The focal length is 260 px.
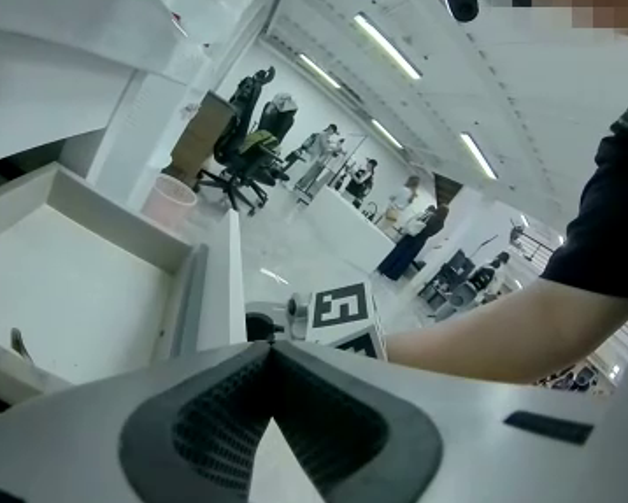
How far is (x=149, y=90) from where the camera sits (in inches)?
23.45

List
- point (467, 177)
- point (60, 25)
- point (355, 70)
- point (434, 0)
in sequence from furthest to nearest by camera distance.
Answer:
1. point (467, 177)
2. point (355, 70)
3. point (434, 0)
4. point (60, 25)

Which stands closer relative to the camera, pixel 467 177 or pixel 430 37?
pixel 430 37

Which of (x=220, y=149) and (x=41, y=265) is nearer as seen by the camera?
(x=41, y=265)

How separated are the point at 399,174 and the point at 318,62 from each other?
111.26 inches

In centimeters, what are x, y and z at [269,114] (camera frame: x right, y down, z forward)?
(-42.7, -138.9, 244.8)

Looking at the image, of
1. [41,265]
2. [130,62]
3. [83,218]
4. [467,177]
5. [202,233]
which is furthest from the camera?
[467,177]

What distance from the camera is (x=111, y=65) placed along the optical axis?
171 millimetres

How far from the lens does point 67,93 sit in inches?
5.22

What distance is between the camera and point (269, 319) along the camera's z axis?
294mm

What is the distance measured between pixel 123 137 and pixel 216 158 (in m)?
1.481

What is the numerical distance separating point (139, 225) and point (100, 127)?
0.134 meters

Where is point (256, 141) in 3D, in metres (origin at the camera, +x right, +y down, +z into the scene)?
(-0.452, -0.904, 2.014)

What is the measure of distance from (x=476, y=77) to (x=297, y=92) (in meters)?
3.221

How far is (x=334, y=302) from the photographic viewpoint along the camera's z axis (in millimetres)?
266

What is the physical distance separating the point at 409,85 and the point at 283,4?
2696mm

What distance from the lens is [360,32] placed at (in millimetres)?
3467

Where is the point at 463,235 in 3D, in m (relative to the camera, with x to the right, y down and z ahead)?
(3.488, -0.297, 5.945)

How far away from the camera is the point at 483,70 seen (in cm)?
243.5

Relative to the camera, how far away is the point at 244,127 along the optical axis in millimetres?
1983

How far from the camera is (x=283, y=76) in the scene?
4533mm

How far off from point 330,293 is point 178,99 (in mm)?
734
